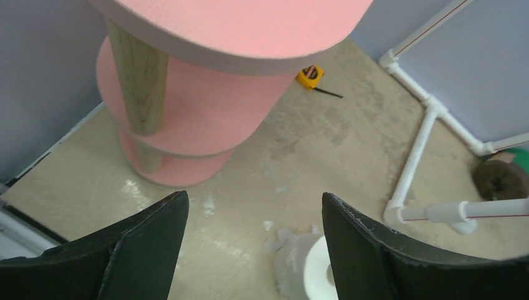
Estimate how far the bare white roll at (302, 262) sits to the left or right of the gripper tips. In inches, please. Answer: 2.2 inches right
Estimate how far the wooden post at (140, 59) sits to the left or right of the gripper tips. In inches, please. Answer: 2.4 inches left
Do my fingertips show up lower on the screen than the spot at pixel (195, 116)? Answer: yes
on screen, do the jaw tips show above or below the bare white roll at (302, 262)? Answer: above
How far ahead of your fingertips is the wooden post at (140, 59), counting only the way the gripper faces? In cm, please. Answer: 5.1 centimetres
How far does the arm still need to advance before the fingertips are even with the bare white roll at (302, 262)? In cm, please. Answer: 5.8 centimetres
